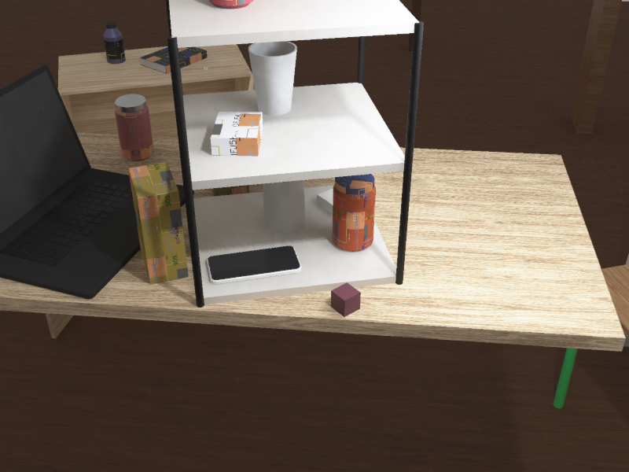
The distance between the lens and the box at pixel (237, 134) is 1.1 m.
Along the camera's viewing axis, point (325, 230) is 1.3 m out.
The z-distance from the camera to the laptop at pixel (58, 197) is 1.4 m.
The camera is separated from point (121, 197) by 1.4 m.
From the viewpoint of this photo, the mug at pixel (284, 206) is 1.3 m away.
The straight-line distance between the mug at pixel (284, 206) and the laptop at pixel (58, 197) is 0.4 m.
